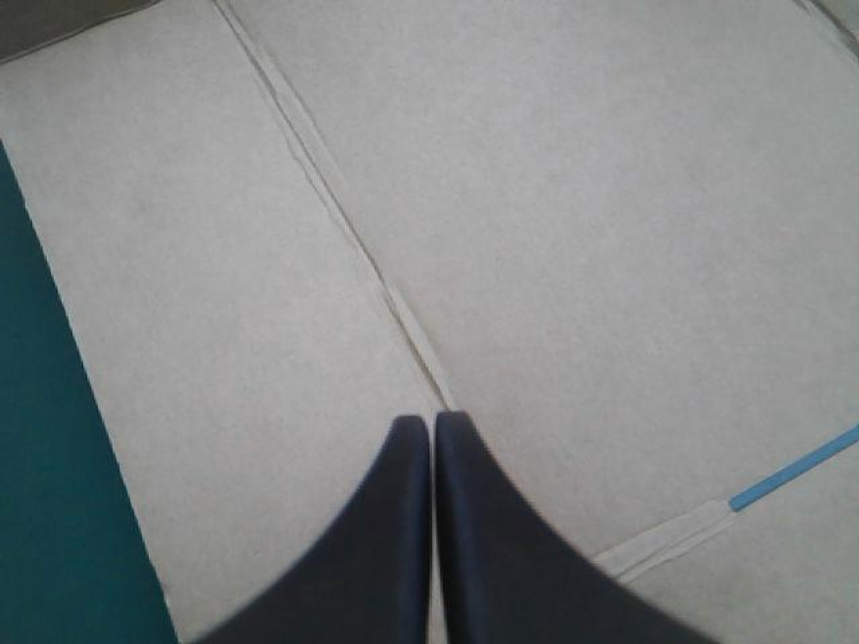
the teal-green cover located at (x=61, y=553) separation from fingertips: 17.6 cm
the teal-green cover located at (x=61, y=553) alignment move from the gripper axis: left 12.4 cm and down 9.3 cm
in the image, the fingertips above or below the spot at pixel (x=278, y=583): above
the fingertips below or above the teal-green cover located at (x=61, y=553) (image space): above
